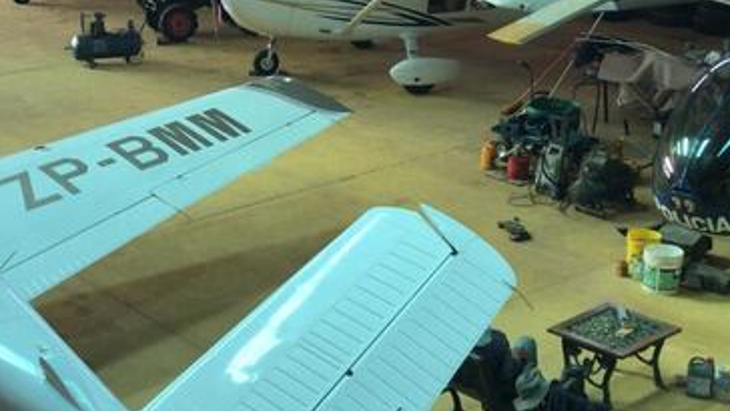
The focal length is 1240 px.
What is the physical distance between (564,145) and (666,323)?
3.25 meters

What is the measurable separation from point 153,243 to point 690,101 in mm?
4436

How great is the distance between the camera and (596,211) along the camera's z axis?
450 inches

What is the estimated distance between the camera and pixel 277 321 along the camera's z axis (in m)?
5.56

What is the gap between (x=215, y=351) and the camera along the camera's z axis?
544cm

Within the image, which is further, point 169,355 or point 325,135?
point 325,135

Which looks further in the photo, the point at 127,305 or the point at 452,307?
the point at 127,305

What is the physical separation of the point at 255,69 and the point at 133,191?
23.4ft

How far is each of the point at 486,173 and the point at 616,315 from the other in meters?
4.11

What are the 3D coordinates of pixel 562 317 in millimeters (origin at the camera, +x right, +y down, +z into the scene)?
(1418, 810, 9352)

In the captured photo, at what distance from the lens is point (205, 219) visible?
1097 cm

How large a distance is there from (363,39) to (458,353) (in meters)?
10.7

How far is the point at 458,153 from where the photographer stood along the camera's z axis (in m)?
13.0

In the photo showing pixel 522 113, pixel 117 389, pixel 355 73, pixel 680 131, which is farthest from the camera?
pixel 355 73

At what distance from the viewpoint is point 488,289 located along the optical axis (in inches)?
238

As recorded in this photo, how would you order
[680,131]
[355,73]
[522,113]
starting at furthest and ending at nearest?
[355,73] → [522,113] → [680,131]

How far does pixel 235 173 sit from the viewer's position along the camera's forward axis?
909 cm

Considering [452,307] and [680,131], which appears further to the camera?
[680,131]

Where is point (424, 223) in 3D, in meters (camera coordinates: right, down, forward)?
(0.29, 0.09, 6.36)

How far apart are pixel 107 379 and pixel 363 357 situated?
333 centimetres

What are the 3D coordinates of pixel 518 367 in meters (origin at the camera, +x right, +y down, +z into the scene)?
(0.87, 0.93, 7.40)

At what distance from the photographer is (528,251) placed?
10557 mm

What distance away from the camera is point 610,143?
1337cm
